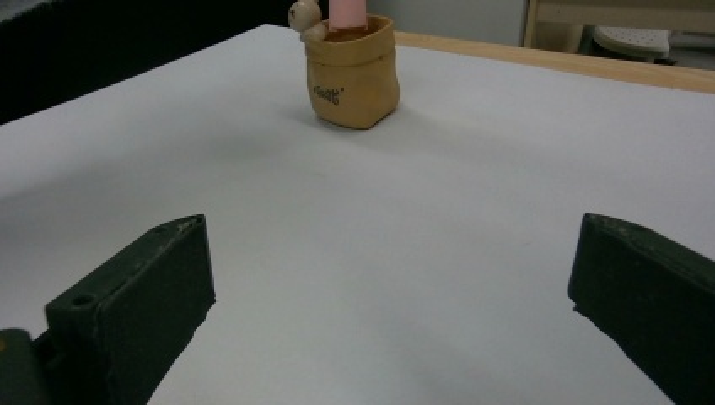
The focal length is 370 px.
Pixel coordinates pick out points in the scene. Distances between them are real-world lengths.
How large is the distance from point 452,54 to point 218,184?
30.4 centimetres

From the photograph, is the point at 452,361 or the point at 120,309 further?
the point at 452,361

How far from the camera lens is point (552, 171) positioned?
0.24 meters

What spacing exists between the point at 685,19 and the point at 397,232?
1347mm

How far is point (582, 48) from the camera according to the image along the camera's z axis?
5.687ft

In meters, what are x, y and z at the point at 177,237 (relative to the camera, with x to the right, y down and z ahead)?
(-0.038, 0.007, 0.078)

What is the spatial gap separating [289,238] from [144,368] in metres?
0.17

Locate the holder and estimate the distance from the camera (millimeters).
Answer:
(353, 76), 293 millimeters

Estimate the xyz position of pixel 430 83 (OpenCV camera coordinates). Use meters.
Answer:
(0.077, -0.123, 0.375)

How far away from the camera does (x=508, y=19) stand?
1314 millimetres

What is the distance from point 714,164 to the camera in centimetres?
22.5

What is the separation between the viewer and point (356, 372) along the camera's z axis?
162 mm

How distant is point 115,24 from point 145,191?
0.81 meters

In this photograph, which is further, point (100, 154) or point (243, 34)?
point (243, 34)

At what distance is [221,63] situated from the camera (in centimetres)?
53.6

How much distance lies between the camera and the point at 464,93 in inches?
13.66

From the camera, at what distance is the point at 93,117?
0.45 metres

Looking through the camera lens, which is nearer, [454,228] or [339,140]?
[454,228]
